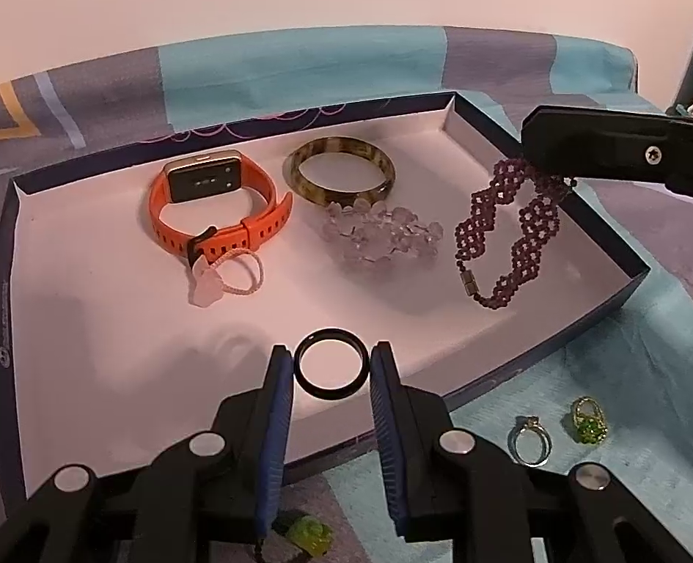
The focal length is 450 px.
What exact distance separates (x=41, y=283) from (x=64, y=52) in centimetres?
18.2

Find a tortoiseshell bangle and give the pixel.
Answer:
(343,198)

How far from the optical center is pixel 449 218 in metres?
0.252

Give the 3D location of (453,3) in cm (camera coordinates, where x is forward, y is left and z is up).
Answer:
(35.6, -10.4, 25.8)

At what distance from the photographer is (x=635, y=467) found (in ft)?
0.537

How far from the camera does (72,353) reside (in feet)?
0.542

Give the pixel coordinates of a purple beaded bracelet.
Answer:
(508,233)

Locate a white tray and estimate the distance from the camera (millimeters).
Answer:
(68, 358), 164 millimeters

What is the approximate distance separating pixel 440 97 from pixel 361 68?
0.089m

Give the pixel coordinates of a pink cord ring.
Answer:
(229, 277)

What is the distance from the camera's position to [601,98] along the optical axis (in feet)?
1.383

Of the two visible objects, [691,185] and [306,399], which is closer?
[691,185]

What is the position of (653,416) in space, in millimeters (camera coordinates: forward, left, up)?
(181, -154, -71)

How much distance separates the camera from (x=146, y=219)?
0.220 m

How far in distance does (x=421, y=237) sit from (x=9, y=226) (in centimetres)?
20.7

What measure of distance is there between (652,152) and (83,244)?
0.243 meters

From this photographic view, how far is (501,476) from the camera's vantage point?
0.233 feet

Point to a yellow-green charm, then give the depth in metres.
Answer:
[303, 537], 0.132 metres

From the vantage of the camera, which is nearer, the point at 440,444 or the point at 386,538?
the point at 440,444

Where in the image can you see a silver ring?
(530, 442)

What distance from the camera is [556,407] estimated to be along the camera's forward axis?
18.2 centimetres

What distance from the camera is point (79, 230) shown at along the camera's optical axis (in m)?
0.208

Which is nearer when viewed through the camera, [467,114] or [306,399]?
[306,399]
